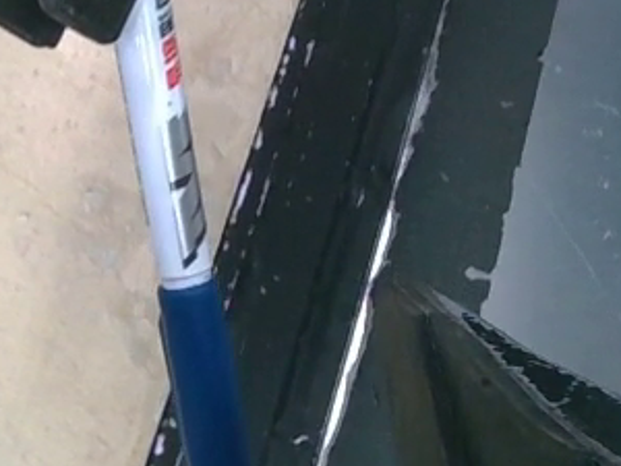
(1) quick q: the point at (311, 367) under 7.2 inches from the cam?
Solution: no
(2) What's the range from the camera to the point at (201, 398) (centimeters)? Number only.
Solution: 15.1
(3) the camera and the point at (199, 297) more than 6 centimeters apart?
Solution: yes
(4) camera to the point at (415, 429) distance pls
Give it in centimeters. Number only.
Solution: 13.0
